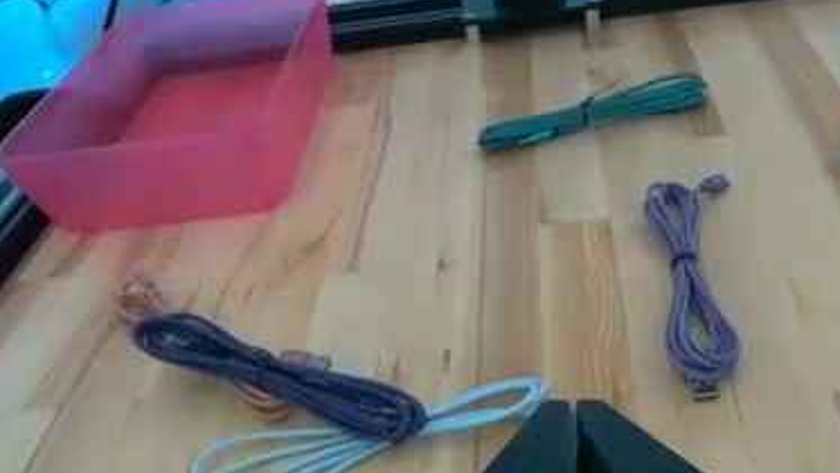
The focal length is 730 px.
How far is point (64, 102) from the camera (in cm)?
55.2
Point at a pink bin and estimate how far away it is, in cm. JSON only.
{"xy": [161, 143], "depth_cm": 45.3}
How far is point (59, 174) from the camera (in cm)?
47.0
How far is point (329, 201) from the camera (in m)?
0.51
